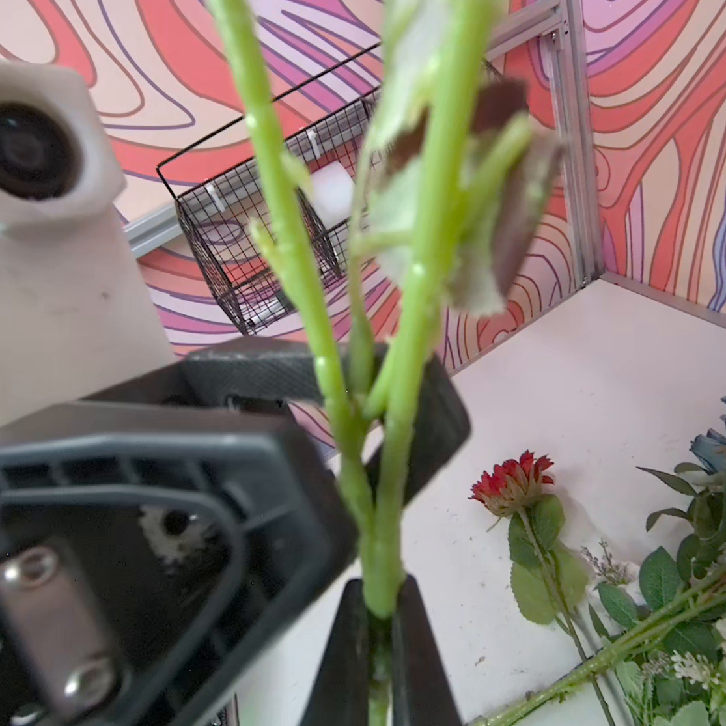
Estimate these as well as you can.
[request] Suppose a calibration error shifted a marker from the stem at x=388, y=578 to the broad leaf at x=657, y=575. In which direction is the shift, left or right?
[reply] Right.
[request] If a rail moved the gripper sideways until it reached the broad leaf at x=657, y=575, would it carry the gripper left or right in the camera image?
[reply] Right.
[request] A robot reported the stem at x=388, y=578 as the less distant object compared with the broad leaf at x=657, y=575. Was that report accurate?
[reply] Yes.
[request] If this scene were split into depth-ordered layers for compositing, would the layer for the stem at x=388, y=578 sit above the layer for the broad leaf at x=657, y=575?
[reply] Yes.
